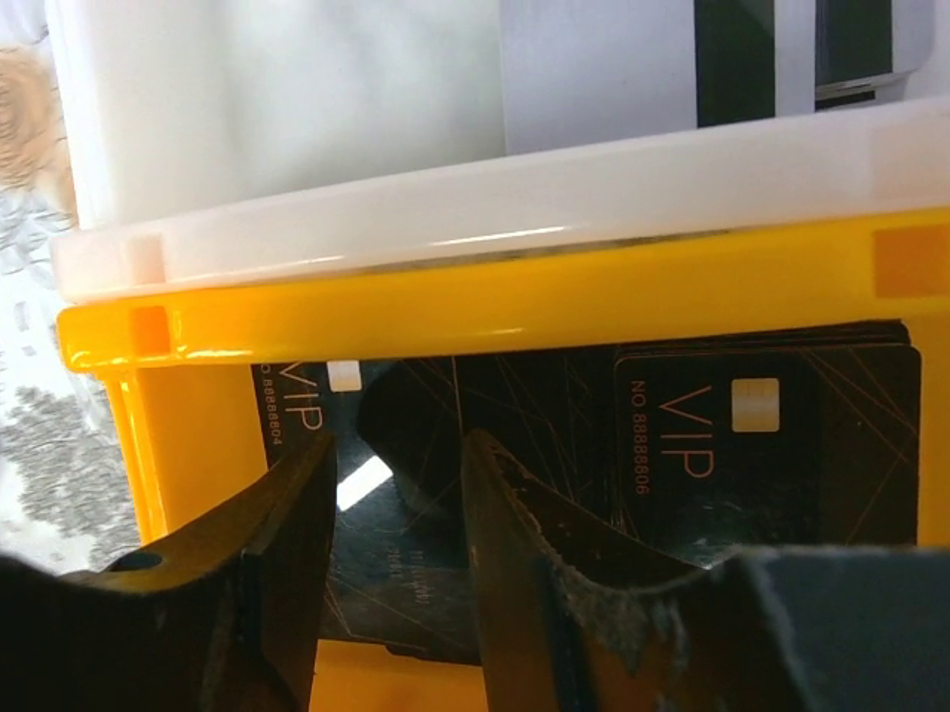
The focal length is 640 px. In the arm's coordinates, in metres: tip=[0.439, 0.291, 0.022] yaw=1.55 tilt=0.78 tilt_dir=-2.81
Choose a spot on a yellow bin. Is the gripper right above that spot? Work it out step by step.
Yellow bin: at (921, 267)
Spot straight below the gripper: (397, 442)
Offset right in the picture ≈ 0.085 m
Offset up in the picture ≈ 0.041 m
Picture right, in the arm's axes = (cos(yaw), sin(yaw)) = (cos(1.55), sin(1.55)) = (0.021, 1.000)
Picture up, in the arm's axes = (-sin(yaw), cos(yaw)) = (-1.000, 0.021)
Move = offset right · picture right + offset up · picture up = 0.085 · (0.021, 1.000) + 0.041 · (-1.000, 0.021) = (-0.039, 0.086) m
Target = tip + move = (0.439, 0.291) + (-0.039, 0.086) = (0.400, 0.377) m
Length of the move = √((-0.039)² + 0.086²) = 0.094 m
Lined up (within 0.02 m)? 0.094 ≥ 0.02, so no
